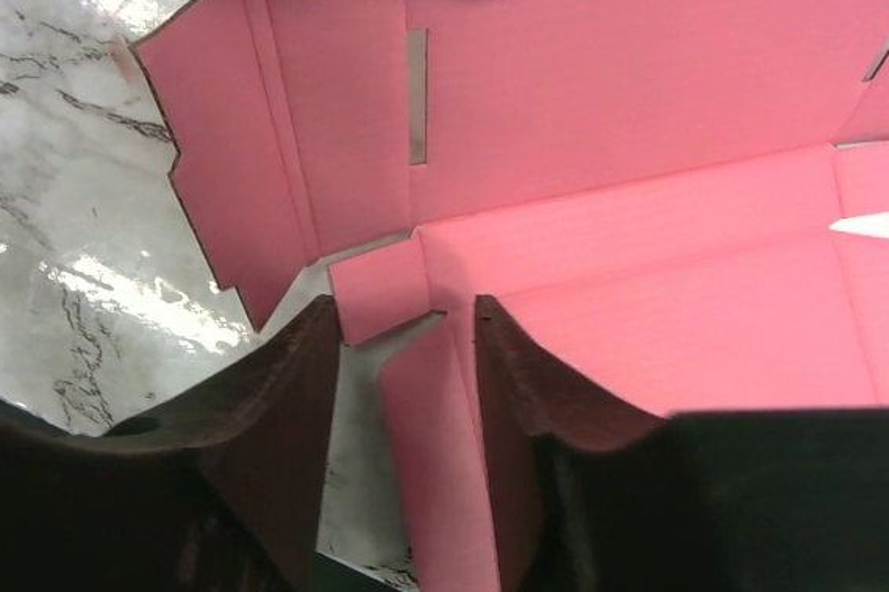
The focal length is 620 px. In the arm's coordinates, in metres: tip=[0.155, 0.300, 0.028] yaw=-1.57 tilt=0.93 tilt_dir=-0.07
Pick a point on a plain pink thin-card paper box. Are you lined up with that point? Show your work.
Plain pink thin-card paper box: pixel (630, 174)
Where the gripper would land if it went straight down: (403, 309)
Offset right in the picture ≈ 0.060 m
Offset up in the picture ≈ 0.034 m
Picture right, in the arm's axes = (cos(yaw), sin(yaw)) = (cos(-1.57), sin(-1.57)) = (0.001, -1.000)
Picture up, in the arm's axes = (-sin(yaw), cos(yaw)) = (1.000, 0.001)
Move = offset right · picture right + offset up · picture up = 0.060 · (0.001, -1.000) + 0.034 · (1.000, 0.001) = (0.034, -0.060) m
Target = tip + move = (0.155, 0.300) + (0.034, -0.060) = (0.189, 0.240) m
Distance to move = √(0.034² + (-0.060)²) = 0.069 m
Lined up (within 0.02 m)? 0.069 ≥ 0.02, so no
